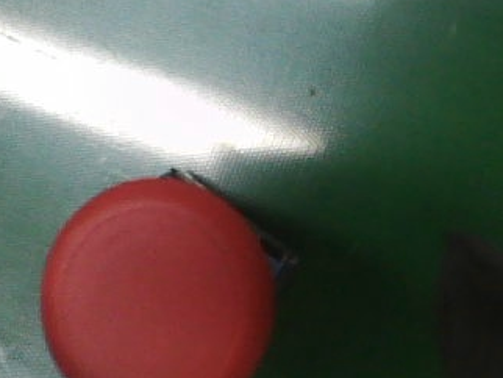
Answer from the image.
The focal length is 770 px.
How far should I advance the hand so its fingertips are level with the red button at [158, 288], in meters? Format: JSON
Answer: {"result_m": 0.008}
